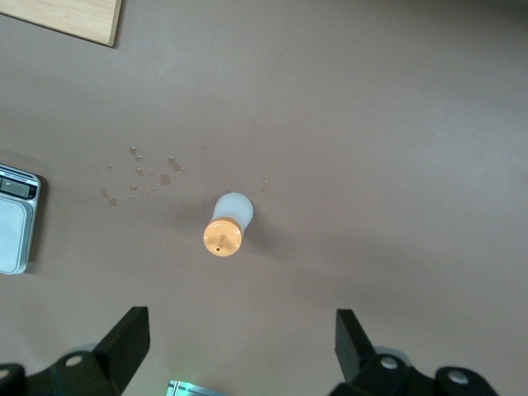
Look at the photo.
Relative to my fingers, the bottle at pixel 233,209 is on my left.
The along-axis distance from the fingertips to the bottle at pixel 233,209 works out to 346 mm.
